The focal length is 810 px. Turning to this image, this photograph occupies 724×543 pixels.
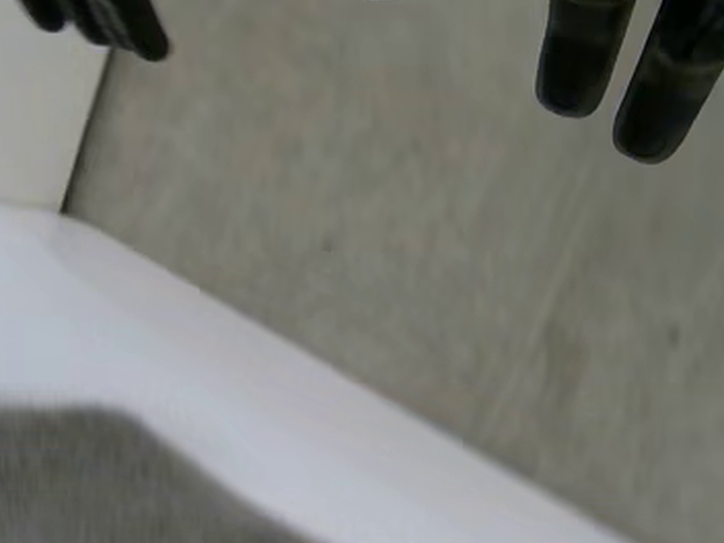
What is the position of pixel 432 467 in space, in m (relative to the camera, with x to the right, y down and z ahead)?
(0.053, 0.147, 0.599)

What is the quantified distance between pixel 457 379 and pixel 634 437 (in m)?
0.148

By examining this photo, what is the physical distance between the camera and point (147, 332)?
0.659m

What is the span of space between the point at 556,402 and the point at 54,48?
62.6 centimetres

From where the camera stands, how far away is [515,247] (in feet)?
2.166

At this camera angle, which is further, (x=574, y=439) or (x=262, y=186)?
(x=262, y=186)

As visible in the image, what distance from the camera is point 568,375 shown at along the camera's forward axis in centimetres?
63.0

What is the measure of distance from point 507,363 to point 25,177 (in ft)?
1.848

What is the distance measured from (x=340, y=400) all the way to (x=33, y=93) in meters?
0.480

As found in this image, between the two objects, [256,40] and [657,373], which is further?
[256,40]

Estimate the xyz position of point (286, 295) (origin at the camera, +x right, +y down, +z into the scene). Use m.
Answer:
(-0.072, 0.023, 0.775)

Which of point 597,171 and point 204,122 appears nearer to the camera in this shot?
point 597,171

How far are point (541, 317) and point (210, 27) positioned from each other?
1.513ft

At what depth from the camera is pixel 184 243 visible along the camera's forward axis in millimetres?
850

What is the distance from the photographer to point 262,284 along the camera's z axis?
79.1 cm

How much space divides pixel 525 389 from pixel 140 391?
0.299 m

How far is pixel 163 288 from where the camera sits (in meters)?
0.787

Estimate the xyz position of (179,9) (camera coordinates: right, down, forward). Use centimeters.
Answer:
(-19.3, -27.7, 87.5)

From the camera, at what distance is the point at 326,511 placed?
48.7 centimetres

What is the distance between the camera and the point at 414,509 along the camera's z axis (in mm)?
527

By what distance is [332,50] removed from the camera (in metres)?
0.768
